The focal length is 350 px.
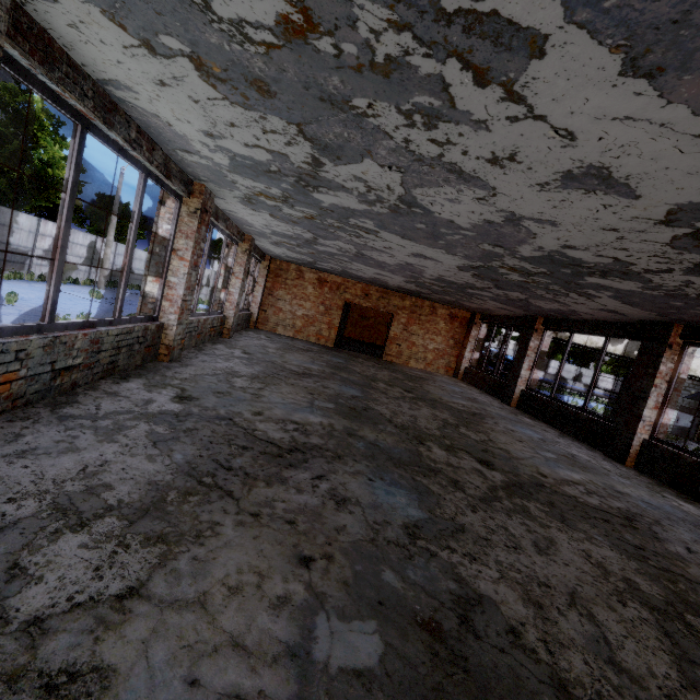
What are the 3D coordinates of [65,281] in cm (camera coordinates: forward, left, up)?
(2347, 1911, 458)

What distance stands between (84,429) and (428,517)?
3369mm

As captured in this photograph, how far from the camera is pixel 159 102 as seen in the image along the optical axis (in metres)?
3.41

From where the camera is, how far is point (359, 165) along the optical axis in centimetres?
367

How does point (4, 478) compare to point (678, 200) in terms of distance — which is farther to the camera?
point (678, 200)

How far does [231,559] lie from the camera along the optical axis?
7.27 ft

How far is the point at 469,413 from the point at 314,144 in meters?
7.38

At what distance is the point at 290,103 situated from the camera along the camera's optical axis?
2.83 m

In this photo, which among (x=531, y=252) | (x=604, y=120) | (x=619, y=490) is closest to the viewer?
(x=604, y=120)

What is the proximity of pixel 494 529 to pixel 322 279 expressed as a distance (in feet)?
44.7

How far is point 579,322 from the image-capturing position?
10148 mm

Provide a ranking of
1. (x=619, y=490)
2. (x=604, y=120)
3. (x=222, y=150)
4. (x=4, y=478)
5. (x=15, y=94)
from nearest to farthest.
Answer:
1. (x=604, y=120)
2. (x=4, y=478)
3. (x=222, y=150)
4. (x=619, y=490)
5. (x=15, y=94)

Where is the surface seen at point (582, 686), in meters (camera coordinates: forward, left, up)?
(1.97, -1.31, -1.89)

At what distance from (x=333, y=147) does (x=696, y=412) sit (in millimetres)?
32018

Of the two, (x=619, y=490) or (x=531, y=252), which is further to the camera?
(x=619, y=490)

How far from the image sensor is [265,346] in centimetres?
1125

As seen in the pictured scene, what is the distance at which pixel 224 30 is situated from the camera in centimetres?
220

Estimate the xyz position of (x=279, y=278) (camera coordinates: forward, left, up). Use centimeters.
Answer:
(1566, 316, 320)

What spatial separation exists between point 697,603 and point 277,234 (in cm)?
944

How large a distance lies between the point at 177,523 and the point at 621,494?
645 centimetres

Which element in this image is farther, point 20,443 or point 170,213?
point 170,213

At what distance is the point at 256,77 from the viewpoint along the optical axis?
102 inches

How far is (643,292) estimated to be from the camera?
222 inches
